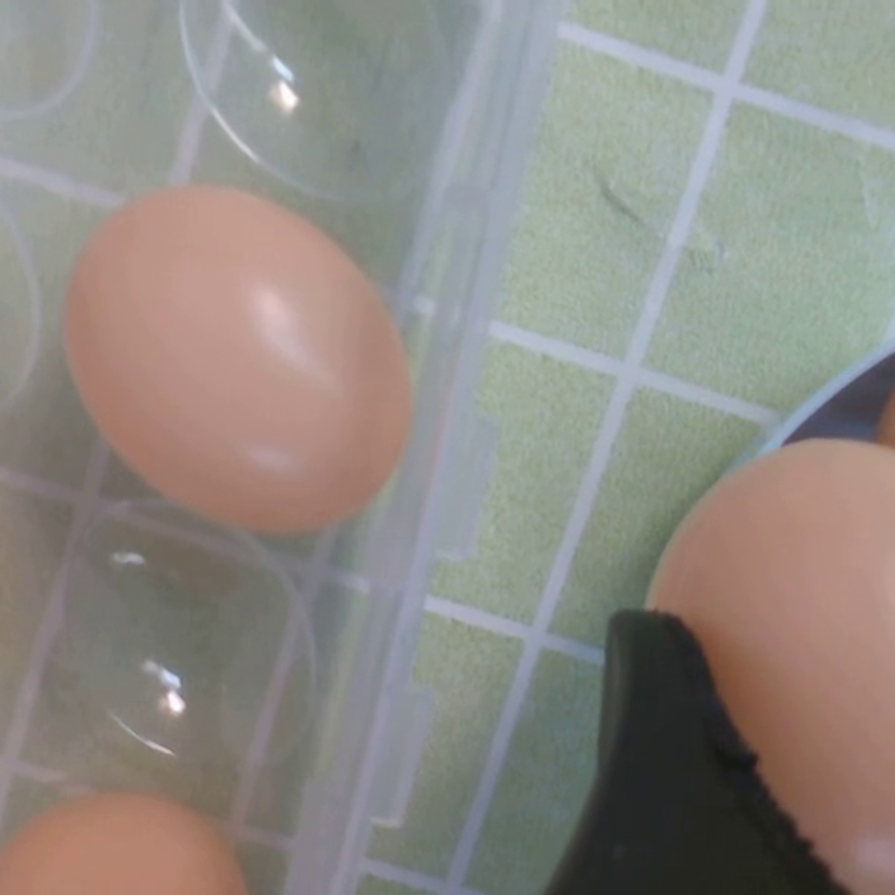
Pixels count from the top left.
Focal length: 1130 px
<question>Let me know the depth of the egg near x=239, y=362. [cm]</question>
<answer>I'd say 14.3 cm.</answer>
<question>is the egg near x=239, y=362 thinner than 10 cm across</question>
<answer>Yes</answer>
